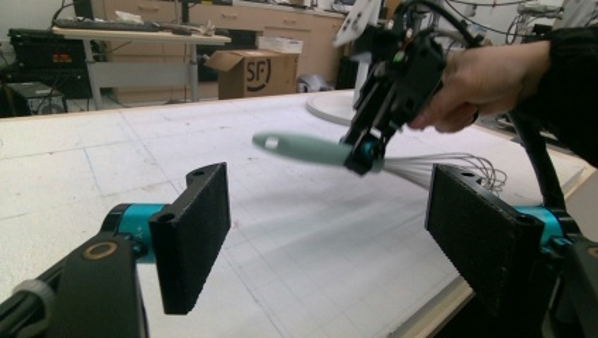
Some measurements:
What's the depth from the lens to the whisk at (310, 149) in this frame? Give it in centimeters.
Approximately 25.5 cm.

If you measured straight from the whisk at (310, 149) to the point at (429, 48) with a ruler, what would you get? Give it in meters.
approx 0.130 m

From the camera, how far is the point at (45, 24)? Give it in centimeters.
237.2 cm or so.

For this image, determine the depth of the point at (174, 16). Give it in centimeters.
About 201.6 cm from the camera.

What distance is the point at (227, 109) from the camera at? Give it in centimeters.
Estimated at 57.0 cm.

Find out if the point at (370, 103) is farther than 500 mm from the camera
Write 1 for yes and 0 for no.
0

